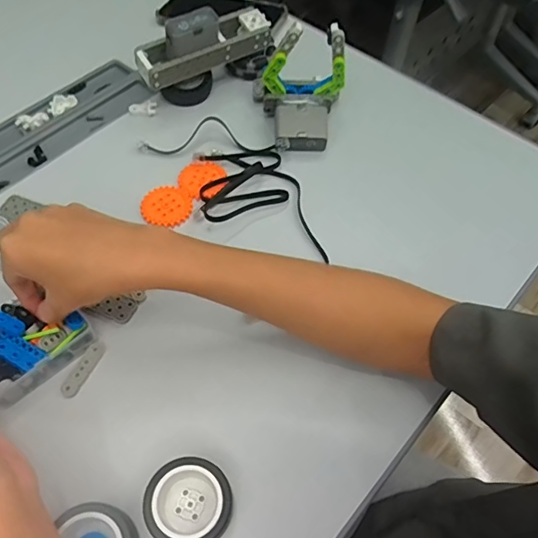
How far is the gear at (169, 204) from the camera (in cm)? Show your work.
Opposite edges: (139, 207), (193, 207)
Actual size ≈ 5.4 cm
Apparent size = 193 - 139 = 54 px
Focal length ≈ 470 px
Depth = focal length · actual size / apparent size = 470 · 5.4 / 54 = 47.0 cm
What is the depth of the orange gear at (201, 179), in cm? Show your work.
Opposite edges: (182, 190), (218, 163)
Actual size ≈ 4.6 cm
Apparent size = √((218 - 182)² + (190 - 163)²) = 45 px
Depth = focal length · actual size / apparent size = 470 · 4.6 / 45 = 48.0 cm
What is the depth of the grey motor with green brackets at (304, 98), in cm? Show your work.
Opposite edges: (296, 22), (296, 151)
Actual size ≈ 13.5 cm
Apparent size = 151 - 22 = 129 px
Depth = focal length · actual size / apparent size = 470 · 13.5 / 129 = 49.2 cm
